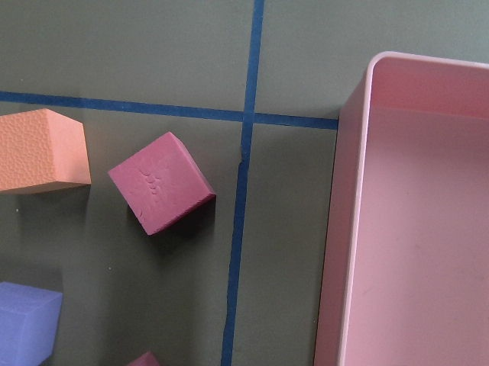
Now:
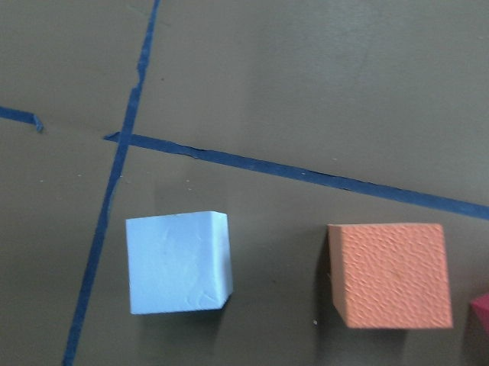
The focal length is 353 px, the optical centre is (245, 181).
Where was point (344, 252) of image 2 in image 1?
out of view
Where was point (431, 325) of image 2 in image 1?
[42, 181]
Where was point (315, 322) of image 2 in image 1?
[17, 210]
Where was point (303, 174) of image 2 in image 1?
out of view
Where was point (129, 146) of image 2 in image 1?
out of view
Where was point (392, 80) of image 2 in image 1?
[60, 11]
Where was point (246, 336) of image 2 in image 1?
out of view
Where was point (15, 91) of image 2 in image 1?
out of view
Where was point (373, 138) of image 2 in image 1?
[49, 59]
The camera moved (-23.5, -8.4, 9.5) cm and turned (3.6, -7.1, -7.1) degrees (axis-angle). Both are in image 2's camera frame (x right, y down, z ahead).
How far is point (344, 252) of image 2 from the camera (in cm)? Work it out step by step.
Match in image 1: out of view, so can't triangulate
Estimated depth: about 21.6 cm
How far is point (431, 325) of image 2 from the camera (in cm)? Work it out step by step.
Match in image 1: (42, 181)
Lens distortion: small
With the camera's turn undone = (42, 181) rotated by (-3.6, 7.1, 7.1) degrees = (97, 182)
Disparity in x = 97 - 431 = -334 px
Pixels from centre = 97 - 245 = -148 px
Depth = (focal length * move right - pixels from centre * move ahead) / disparity = (353 * (-23.5) - (-148) * 9.5) / (-334) = (-8295.5 - (-1406)) / (-334) = -6889.5 / (-334) = 20.6 cm
